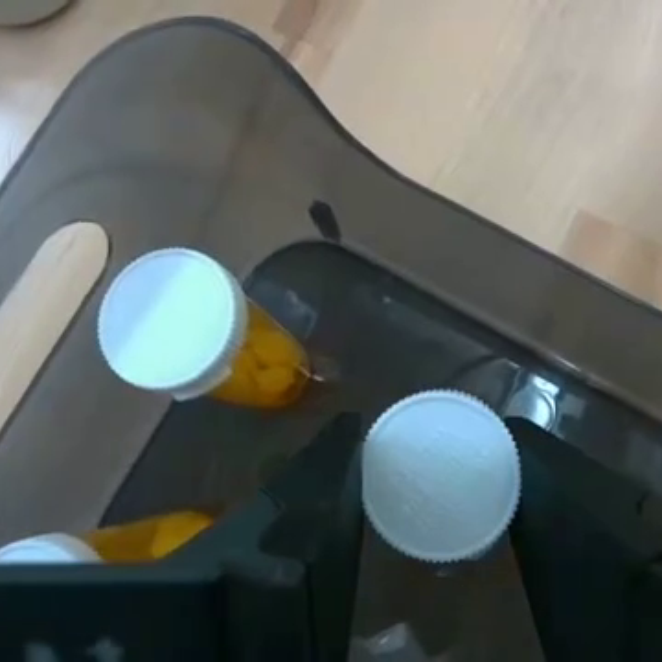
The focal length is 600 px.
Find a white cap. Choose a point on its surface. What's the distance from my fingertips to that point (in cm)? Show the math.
Where the fingertips would meet: at (435, 440), depth ≈ 11.0 cm
White cap: at (442, 471), depth ≈ 10.0 cm
Forward = object depth − fingertip depth = 10.0 − 11.0 = -1.0 cm
Right of the fingertips ≈ 0.0 cm
Down from the fingertips ≈ 0.4 cm
Straight-line distance = √(forward² + right² + down²) = √((-1.0)² + 0.0² + 0.4²) = 1.1 cm
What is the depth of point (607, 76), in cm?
17.6
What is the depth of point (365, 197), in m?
0.136
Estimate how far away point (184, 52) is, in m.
0.101
